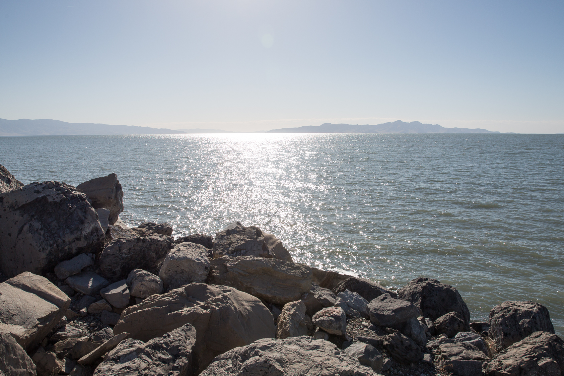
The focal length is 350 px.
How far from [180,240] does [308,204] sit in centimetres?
1296

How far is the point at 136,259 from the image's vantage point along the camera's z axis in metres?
6.75

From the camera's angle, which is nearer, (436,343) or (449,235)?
(436,343)

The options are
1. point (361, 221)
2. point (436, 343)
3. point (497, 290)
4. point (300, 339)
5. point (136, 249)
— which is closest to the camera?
point (300, 339)

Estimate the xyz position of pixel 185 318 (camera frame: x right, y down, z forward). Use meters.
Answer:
(-1.24, 1.68, 4.54)

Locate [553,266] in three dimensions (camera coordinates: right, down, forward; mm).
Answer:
(8954, 2610, 11283)

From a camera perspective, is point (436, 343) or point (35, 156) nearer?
point (436, 343)

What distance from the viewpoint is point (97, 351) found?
4.37 m

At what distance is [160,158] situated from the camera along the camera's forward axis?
190 ft

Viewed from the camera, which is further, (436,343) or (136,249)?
(136,249)

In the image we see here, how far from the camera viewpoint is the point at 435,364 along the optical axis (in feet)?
16.5

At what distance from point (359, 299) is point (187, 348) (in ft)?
12.4

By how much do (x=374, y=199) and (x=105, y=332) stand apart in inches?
771

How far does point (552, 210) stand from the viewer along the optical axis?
1828 cm

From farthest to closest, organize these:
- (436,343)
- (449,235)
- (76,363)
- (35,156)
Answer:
(35,156)
(449,235)
(436,343)
(76,363)

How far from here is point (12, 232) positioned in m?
6.10

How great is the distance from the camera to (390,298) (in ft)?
20.6

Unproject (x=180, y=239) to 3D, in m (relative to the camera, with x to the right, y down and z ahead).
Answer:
(-2.71, 1.39, 9.55)

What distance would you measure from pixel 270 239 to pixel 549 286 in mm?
8385

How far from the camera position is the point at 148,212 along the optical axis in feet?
64.1

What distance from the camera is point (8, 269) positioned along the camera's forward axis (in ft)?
19.7

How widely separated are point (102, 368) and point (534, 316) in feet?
22.0

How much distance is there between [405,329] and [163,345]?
12.4ft
